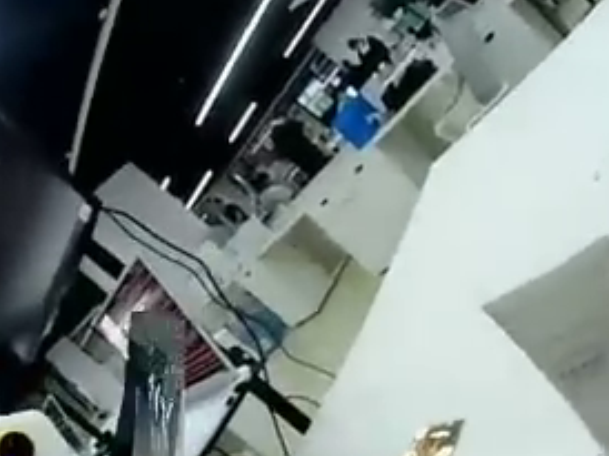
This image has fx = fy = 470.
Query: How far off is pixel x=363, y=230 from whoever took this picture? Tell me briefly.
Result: Roughly 3.12 meters from the viewpoint.
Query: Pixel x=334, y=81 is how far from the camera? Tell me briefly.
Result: That's 5.60 meters.
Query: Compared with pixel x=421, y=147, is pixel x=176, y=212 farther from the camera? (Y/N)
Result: Y
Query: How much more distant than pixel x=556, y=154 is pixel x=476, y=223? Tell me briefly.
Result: It's 0.11 meters deeper.
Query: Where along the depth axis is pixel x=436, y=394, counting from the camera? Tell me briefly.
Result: 0.49 meters, roughly.
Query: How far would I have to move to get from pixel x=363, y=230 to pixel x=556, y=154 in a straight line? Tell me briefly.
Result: Straight line: 2.49 meters.
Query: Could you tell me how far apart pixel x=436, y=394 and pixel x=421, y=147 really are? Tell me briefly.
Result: Looks like 2.59 meters.
